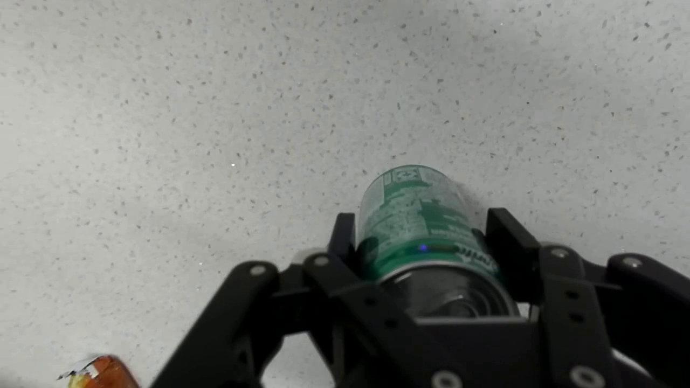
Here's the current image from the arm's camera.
Please tell me the depth of the can seen at (x=415, y=221) as seen from the camera.

14.3cm.

camera to the spot at (x=139, y=371) longer than camera to the spot at (x=528, y=330)? Answer yes or no.

Yes.

Which sits further from the lens, the spot at (x=353, y=330) or the spot at (x=331, y=215)?

The spot at (x=331, y=215).

